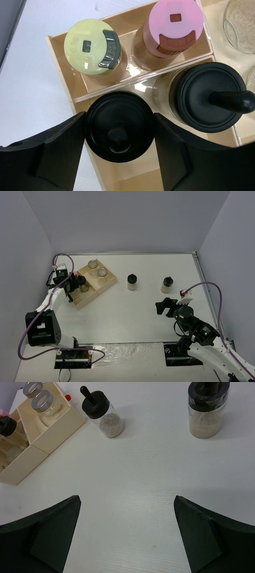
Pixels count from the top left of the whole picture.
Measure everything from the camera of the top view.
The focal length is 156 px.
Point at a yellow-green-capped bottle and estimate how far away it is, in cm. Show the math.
Pixel: (89, 46)
Edges: (84, 73), (111, 26)
Apparent size = √((111 − 84)² + (73 − 26)²) = 54 px
Actual size ≈ 4.4 cm
Distance from the camera = focal length × actual size / apparent size = 156 × 4.4 / 54 = 12.7 cm
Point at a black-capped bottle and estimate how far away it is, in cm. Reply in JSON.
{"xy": [119, 137], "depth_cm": 10.5}
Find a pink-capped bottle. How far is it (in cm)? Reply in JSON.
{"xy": [175, 22], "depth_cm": 12.7}
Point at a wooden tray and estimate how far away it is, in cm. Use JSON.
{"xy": [60, 59], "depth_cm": 16.7}
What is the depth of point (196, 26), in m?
0.128
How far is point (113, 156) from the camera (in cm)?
13.0
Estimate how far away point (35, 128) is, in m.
0.241
